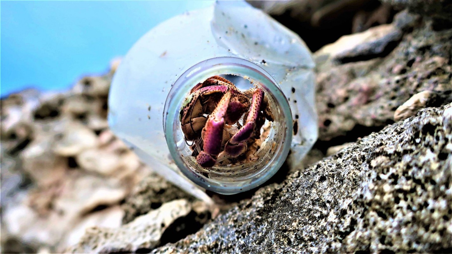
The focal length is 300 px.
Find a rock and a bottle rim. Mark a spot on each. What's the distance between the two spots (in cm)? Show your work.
Rock: at (132, 231), depth ≈ 7.6 cm
Bottle rim: at (200, 77), depth ≈ 5.7 cm
Difference in the image plane ≈ 4.1 cm
Depth difference = 7.6 − 5.7 = 1.9 cm
Distance = √(difference in the image plane² + depth difference²) = √(4.1² + 1.9²) = 4.5 cm
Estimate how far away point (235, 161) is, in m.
0.072
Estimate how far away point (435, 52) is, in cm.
7.5
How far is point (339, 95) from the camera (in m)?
0.092
